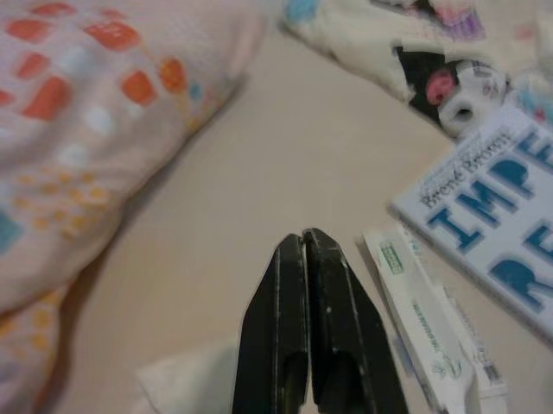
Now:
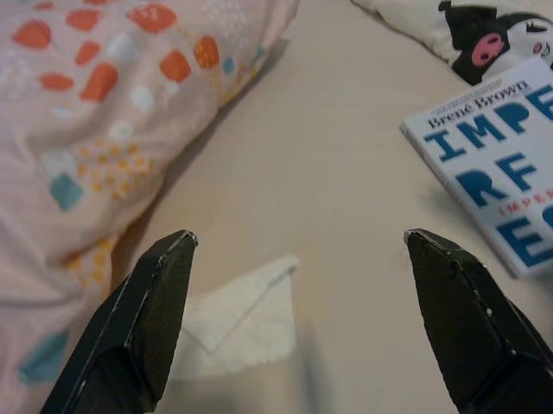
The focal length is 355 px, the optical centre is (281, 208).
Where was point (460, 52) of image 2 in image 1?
[415, 91]
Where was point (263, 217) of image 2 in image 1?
[239, 256]
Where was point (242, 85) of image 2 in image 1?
[207, 115]
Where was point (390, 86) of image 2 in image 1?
[355, 121]
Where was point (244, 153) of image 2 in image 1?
[212, 185]
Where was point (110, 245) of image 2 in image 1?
[56, 298]
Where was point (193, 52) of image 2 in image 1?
[159, 73]
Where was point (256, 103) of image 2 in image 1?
[221, 134]
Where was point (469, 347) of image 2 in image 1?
on the gripper
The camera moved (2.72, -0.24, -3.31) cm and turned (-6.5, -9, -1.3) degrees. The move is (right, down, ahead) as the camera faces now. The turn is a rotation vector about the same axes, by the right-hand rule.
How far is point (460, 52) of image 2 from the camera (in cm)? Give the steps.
Match in image 1: (415, 91)
Lens distortion: small
Corrected for the turn = (415, 91) rotated by (6.5, 9, 1.3) degrees = (495, 37)
Disparity in x = 495 - 460 = 35 px
Pixels from centre = 495 - 281 = 214 px
Depth = (focal length × move right - pixels from centre × move ahead) / disparity = (355 × 2.72 - 214 × (-3.31)) / 35 = (965.6 - (-708.34)) / 35 = 1673.94 / 35 = 47.8 cm
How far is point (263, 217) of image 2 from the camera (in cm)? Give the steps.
Match in image 1: (239, 256)
Lens distortion: small
Corrected for the turn = (239, 256) rotated by (6.5, 9, 1.3) degrees = (295, 215)
Disparity in x = 295 - 263 = 32 px
Pixels from centre = 295 - 281 = 14 px
Depth = (focal length × move right - pixels from centre × move ahead) / disparity = (355 × 2.72 - 14 × (-3.31)) / 32 = (965.6 - (-46.34)) / 32 = 1011.94 / 32 = 31.6 cm
